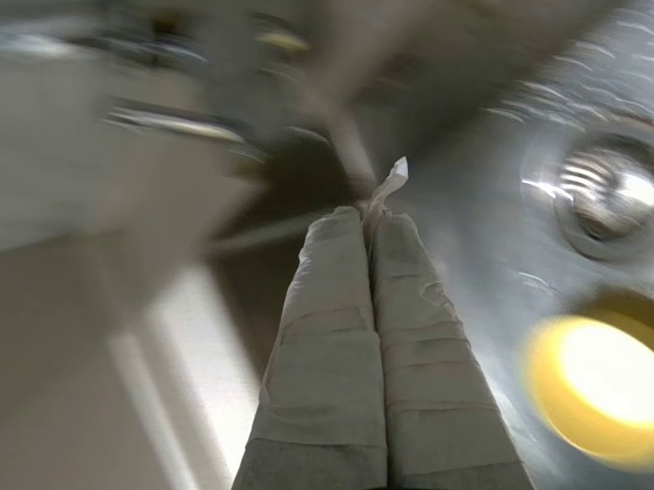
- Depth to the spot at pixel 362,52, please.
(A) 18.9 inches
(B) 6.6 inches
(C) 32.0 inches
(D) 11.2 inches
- (D)
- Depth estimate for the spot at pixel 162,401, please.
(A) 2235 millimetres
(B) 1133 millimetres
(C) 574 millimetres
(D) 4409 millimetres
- (C)
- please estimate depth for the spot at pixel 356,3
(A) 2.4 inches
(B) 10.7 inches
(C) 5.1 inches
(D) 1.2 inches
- (B)
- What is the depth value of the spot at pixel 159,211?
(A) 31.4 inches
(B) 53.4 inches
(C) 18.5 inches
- (C)
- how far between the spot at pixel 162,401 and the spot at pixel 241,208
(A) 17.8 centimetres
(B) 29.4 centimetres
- (B)
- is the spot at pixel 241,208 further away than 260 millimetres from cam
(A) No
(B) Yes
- (B)
